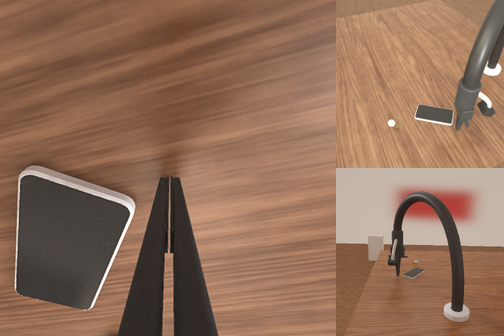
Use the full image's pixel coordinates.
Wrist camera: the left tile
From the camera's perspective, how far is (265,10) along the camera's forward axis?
0.080 metres

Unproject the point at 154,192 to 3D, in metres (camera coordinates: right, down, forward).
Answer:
(-0.008, 0.015, 0.128)

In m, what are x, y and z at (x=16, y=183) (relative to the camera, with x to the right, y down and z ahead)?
(-0.093, 0.009, 0.128)

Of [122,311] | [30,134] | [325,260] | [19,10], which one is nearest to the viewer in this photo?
[19,10]

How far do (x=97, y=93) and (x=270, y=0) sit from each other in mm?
80

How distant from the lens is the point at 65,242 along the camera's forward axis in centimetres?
14.3

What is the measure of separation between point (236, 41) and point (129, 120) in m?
0.059

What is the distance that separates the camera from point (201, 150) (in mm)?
112

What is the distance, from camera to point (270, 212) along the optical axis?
132 mm

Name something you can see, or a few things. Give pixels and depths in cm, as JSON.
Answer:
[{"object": "phone", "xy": [66, 236], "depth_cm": 14.0}]

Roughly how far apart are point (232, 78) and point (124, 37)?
0.049 metres

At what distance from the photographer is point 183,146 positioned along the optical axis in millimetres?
111

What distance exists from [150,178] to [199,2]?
85 millimetres

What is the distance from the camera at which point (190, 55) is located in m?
0.089

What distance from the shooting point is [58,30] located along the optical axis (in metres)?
0.086

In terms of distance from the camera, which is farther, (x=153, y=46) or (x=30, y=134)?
(x=30, y=134)

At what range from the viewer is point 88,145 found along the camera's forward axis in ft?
0.370

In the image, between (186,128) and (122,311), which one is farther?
(122,311)
